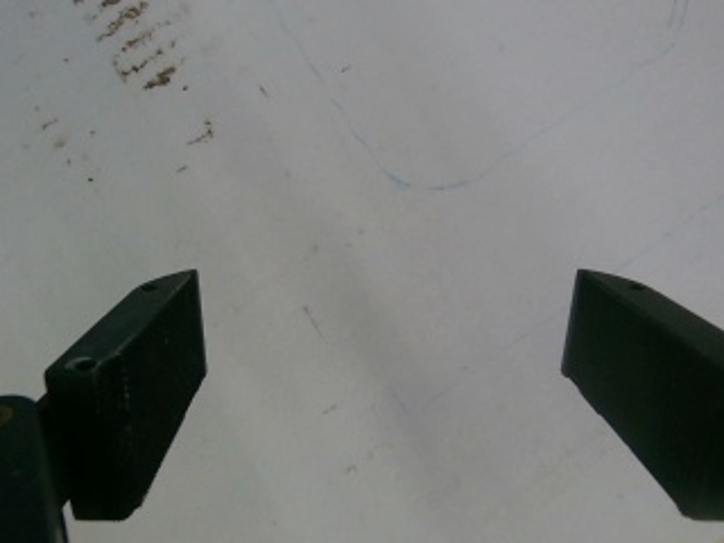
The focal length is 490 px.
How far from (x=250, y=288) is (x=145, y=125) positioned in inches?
3.49

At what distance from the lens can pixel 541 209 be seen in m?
0.23

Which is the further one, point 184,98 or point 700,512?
point 184,98

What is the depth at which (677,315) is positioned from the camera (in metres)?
0.08

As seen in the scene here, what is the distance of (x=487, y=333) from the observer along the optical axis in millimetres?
222

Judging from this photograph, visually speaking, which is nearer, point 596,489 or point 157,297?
point 157,297

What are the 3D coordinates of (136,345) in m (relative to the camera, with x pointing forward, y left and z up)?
(0.073, 0.034, -0.011)

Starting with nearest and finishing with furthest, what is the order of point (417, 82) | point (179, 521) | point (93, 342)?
point (93, 342) < point (179, 521) < point (417, 82)

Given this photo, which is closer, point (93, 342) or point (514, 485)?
point (93, 342)

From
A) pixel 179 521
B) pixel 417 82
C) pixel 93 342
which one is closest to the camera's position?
pixel 93 342

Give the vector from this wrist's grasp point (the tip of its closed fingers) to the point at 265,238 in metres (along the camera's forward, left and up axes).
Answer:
(0.106, 0.047, 0.021)

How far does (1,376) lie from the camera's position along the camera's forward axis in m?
0.21

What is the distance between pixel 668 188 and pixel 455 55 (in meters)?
0.12

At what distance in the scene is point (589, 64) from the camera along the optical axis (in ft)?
0.77

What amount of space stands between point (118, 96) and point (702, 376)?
238mm

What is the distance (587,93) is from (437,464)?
0.18 metres

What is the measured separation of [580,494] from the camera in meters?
0.22

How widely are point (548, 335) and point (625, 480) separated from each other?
7.1cm

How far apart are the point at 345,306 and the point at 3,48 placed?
0.20 meters

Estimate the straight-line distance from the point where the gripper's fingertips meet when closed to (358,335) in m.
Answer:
0.11

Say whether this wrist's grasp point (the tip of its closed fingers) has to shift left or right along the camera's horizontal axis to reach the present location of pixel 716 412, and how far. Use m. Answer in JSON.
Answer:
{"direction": "right", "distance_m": 0.045}

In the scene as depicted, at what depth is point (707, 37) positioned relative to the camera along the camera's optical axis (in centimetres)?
24.0

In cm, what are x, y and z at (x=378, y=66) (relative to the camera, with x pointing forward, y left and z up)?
(22.9, -0.8, 9.5)

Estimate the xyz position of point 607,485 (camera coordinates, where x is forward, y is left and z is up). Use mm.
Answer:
(219, -107, -94)

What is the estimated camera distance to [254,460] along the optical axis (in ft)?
0.69

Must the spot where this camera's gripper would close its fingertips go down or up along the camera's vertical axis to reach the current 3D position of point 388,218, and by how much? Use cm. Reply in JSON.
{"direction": "up", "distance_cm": 3.0}

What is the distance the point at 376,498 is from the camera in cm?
21.3
